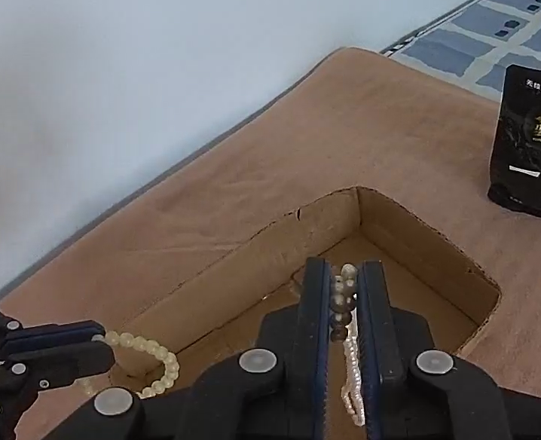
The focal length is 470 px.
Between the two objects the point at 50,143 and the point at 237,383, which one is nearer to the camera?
the point at 237,383

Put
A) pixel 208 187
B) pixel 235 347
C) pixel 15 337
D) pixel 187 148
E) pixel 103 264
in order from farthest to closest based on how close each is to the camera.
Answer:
pixel 187 148, pixel 208 187, pixel 103 264, pixel 235 347, pixel 15 337

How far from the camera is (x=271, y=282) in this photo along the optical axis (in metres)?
0.405

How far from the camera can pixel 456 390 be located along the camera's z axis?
74 mm

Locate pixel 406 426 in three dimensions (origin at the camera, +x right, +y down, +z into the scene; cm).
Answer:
(2.2, 3.7, 7.3)

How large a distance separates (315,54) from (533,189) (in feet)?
1.195

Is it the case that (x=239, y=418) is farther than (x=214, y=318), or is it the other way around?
(x=214, y=318)

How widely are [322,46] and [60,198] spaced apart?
0.406 metres

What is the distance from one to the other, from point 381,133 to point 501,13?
461 millimetres

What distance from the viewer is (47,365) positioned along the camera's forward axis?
0.194m

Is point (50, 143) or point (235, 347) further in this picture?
point (50, 143)

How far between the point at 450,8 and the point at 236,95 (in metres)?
0.500

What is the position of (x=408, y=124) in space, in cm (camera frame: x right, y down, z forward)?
(16.4, -11.3, 53.0)

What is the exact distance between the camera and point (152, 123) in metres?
0.517

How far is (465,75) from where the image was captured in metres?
0.603

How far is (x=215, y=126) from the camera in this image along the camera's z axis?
1.894 feet

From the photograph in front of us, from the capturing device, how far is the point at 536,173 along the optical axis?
0.373 m

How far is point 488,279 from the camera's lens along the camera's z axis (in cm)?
30.4

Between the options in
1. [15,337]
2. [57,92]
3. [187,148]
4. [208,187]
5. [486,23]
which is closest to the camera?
[15,337]

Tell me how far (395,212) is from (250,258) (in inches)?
4.96

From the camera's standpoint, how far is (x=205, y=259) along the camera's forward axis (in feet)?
1.479

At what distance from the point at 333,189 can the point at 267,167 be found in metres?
0.085

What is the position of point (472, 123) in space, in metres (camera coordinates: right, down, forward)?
(0.241, -0.112, 0.507)
